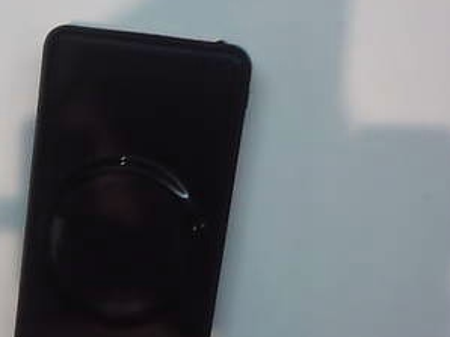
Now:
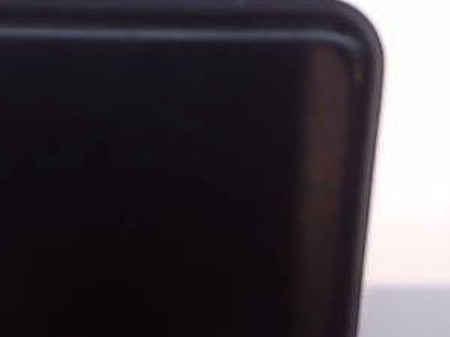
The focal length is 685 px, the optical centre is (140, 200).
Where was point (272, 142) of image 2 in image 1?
[209, 89]
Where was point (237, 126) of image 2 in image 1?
[197, 83]
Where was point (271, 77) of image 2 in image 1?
[209, 67]
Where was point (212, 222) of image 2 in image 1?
[188, 115]
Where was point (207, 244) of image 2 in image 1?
[186, 123]
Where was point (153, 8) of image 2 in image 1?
[172, 44]
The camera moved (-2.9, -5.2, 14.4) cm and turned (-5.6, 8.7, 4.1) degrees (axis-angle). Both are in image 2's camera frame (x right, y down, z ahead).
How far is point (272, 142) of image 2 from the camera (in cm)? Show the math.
Same point in image 1: (209, 89)
Lens distortion: small
Corrected for the turn = (209, 89) rotated by (5.6, -8.7, -4.1) degrees = (94, 18)
Parallax in x = 94 - 272 = -178 px
Pixels from centre = 94 - 140 = -46 px
Depth = (focal length * move right - pixels from centre * move ahead) / parallax = (685 * (-2.9) - (-46) * 14.4) / (-178) = (-1986.5 - (-662.4)) / (-178) = -1324.1 / (-178) = 7.4 cm
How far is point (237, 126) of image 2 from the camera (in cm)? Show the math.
Same point in image 1: (197, 83)
Lens distortion: small
Corrected for the turn = (197, 83) rotated by (5.6, -8.7, -4.1) degrees = (82, 13)
Parallax in x = 82 - 237 = -155 px
Pixels from centre = 82 - 140 = -58 px
Depth = (focal length * move right - pixels from centre * move ahead) / parallax = (685 * (-2.9) - (-58) * 14.4) / (-155) = (-1986.5 - (-835.2)) / (-155) = -1151.3 / (-155) = 7.4 cm
